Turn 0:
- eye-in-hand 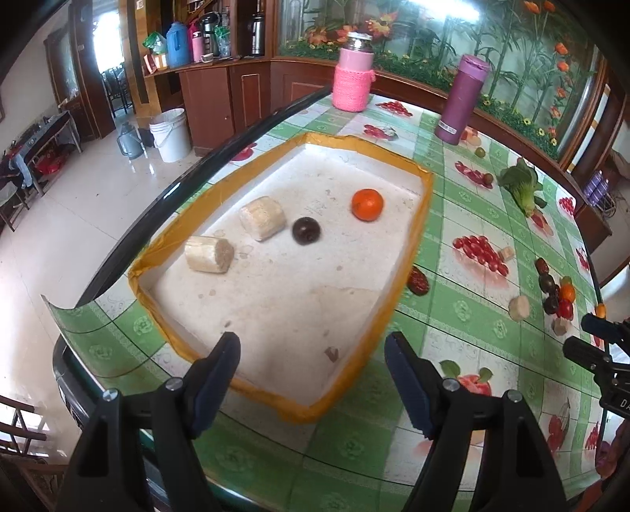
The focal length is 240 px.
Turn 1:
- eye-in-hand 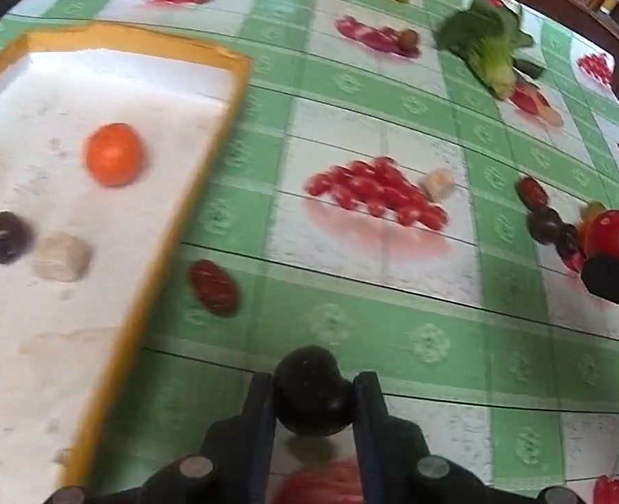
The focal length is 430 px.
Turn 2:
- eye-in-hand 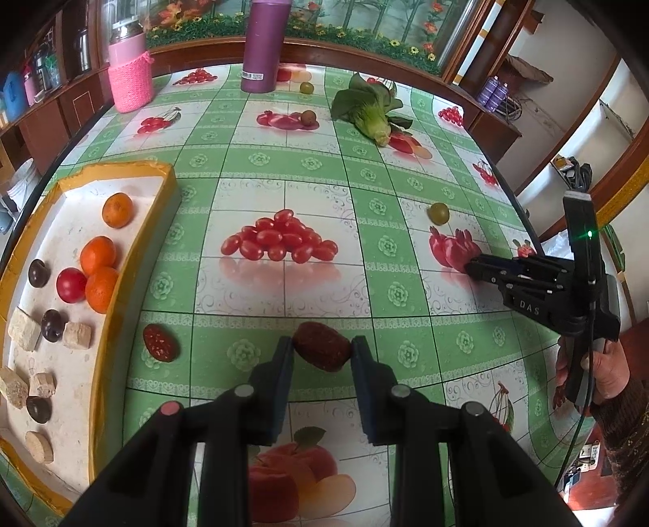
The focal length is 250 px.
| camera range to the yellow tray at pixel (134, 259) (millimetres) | 127 |
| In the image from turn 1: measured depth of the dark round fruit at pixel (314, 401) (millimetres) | 108 |
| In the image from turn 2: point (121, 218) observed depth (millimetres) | 161 |
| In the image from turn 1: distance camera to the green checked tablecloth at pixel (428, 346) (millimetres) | 220 |
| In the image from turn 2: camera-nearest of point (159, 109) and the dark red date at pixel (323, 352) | dark red date at pixel (323, 352) |
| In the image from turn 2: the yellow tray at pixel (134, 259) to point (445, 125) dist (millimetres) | 593 |
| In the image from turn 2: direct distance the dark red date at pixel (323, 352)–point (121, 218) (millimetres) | 202 |
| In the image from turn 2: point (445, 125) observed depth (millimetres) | 425 |
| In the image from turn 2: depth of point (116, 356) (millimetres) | 109 |
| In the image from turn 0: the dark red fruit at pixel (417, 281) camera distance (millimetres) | 205 |
